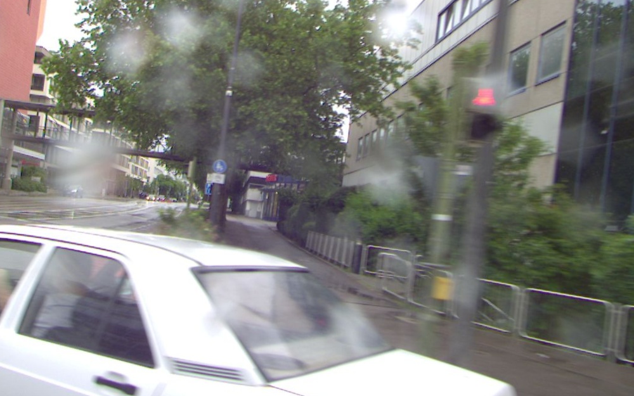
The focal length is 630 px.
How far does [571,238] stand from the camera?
11.3 metres

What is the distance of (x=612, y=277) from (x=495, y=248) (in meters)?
2.08

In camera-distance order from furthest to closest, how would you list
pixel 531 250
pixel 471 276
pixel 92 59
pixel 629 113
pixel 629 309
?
pixel 92 59, pixel 629 113, pixel 531 250, pixel 629 309, pixel 471 276

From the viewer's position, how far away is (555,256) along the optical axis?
36.5 ft

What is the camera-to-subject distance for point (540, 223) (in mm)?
11445

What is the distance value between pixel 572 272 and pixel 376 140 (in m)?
37.1

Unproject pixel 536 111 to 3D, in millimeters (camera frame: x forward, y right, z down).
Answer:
(23242, 7653, -2916)

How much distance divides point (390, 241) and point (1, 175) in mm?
47030

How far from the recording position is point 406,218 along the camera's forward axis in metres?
19.9

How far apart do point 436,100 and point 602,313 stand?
501 cm

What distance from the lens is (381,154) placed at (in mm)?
45511

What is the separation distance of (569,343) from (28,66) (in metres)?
72.3

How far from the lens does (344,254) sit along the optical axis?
839 inches

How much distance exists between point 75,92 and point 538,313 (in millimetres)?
20895

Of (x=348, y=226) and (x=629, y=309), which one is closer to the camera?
(x=629, y=309)

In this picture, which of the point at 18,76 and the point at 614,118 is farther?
the point at 18,76

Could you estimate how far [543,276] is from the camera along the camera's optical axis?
10966 millimetres

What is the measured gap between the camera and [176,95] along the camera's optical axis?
23.9 metres

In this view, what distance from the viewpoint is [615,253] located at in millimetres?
10095

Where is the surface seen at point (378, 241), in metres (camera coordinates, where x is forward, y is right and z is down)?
(19.66, 1.83, 1.31)

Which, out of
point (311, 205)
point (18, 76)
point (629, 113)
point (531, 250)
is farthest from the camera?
point (18, 76)

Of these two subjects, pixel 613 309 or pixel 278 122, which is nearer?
pixel 613 309

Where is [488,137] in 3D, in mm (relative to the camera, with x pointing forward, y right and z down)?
(6025, 1557, -532)
